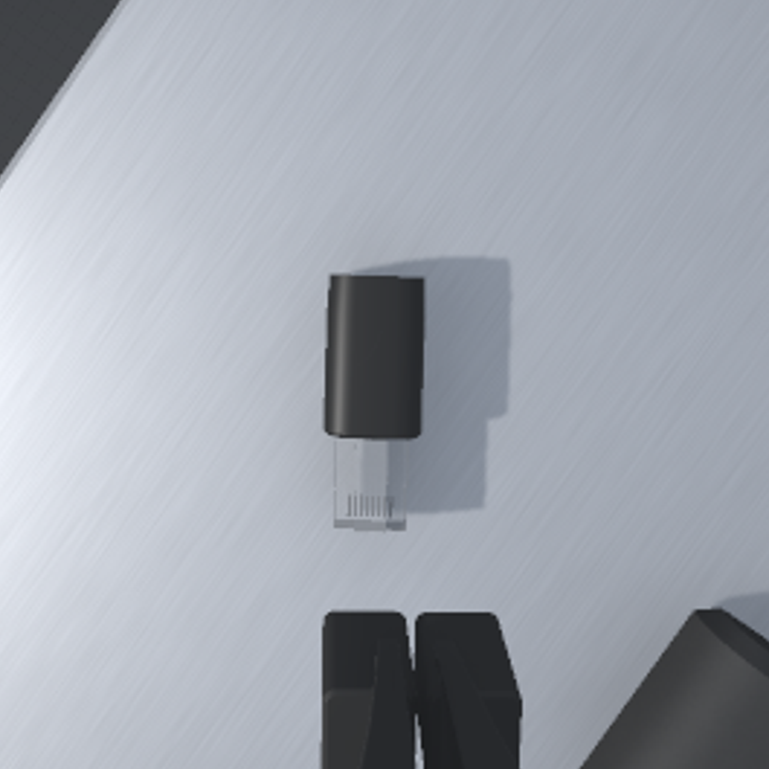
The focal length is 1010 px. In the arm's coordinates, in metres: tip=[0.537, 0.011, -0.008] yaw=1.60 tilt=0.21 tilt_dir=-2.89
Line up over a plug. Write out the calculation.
Plug: pixel (372, 396)
Spot straight below the gripper: (400, 542)
Offset right in the picture ≈ -0.004 m
Offset up in the picture ≈ 0.026 m
Picture right, in the arm's axes = (cos(yaw), sin(yaw)) = (cos(1.60), sin(1.60)) = (-0.029, 1.000)
Picture up, in the arm's axes = (-sin(yaw), cos(yaw)) = (-1.000, -0.029)
Move = offset right · picture right + offset up · picture up = -0.004 · (-0.029, 1.000) + 0.026 · (-1.000, -0.029) = (-0.026, -0.005) m
Target = tip + move = (0.537, 0.011) + (-0.026, -0.005) = (0.511, 0.006) m
Distance to move = √((-0.026)² + (-0.005)²) = 0.026 m
Lined up before moving (within 0.02 m)? 0.026 ≥ 0.02, so no
